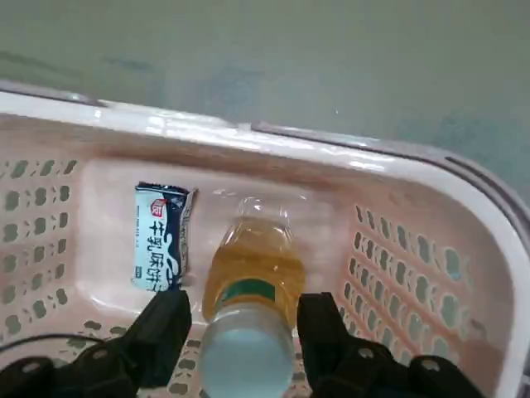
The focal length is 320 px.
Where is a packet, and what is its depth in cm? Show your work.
Position in the image: (159, 249)
Edges: (153, 291), (165, 185)
Size in the image = sqrt((165 - 153)^2 + (291 - 185)^2) = 107 px
True size ≈ 8.9 cm
Distance from the camera = focal length * true size / size in the image = 320 * 8.9 / 107 = 26.6 cm
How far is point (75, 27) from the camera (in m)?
0.262
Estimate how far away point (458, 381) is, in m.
0.083
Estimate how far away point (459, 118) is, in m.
0.273
